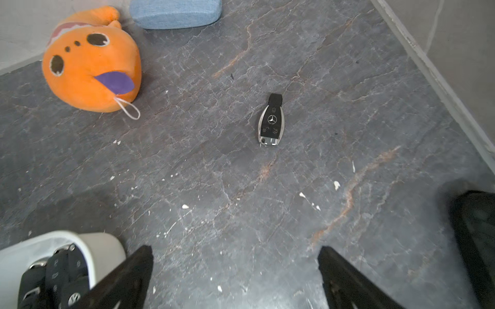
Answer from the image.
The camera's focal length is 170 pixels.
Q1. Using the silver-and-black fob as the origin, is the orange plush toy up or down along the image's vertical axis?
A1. up

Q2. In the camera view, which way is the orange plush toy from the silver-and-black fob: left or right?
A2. left

